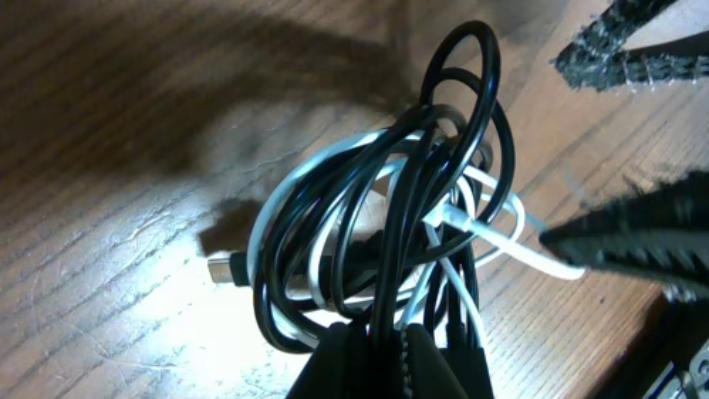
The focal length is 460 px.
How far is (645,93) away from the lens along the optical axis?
0.218 m

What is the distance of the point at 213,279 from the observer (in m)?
0.148

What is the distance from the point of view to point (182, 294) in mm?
145

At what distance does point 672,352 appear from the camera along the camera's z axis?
0.259 metres

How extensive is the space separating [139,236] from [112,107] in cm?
3.7

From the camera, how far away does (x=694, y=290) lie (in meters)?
0.111

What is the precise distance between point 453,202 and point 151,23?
96 mm

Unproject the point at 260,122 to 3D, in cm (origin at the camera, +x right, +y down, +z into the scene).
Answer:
(-2.8, -2.4, 14.2)

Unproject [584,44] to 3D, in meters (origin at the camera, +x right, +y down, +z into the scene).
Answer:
(0.077, -0.051, 0.147)

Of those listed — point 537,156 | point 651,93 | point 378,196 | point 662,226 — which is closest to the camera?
point 662,226

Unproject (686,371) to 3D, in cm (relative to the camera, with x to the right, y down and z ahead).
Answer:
(18.7, 9.7, 25.0)

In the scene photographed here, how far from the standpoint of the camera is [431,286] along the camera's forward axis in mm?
140

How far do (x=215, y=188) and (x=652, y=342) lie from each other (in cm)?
27.4

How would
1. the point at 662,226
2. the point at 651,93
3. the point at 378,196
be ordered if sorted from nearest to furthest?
the point at 662,226, the point at 378,196, the point at 651,93

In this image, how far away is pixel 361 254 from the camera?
0.154 m

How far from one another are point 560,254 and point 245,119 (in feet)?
0.327

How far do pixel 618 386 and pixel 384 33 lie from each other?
0.248m

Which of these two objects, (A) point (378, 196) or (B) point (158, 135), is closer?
(B) point (158, 135)

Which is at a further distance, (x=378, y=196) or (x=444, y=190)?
(x=378, y=196)

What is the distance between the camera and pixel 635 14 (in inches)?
5.23

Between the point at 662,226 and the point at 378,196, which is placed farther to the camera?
the point at 378,196

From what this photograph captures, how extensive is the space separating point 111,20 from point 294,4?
0.049 m

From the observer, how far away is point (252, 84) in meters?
0.138
